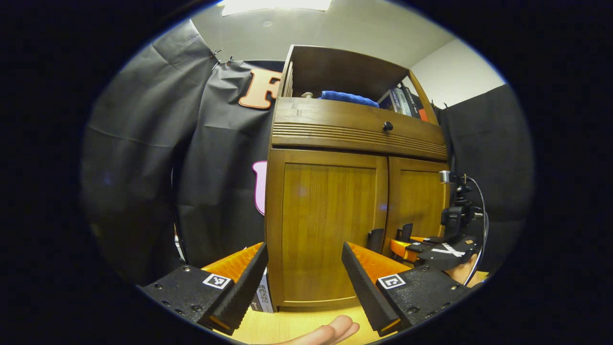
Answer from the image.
[INFO] camera range gap the surface at (x=396, y=90) over the surface at (x=315, y=105): 17 cm
[INFO] camera range gap the surface at (x=339, y=254) over the surface at (x=395, y=268): 22 cm
[INFO] camera range gap the surface at (x=419, y=103) over the surface at (x=282, y=171): 16 cm
[INFO] the surface at (x=360, y=104) observed depth: 37 cm
[INFO] 3D distance between the surface at (x=315, y=105) and the surface at (x=395, y=268): 38 cm
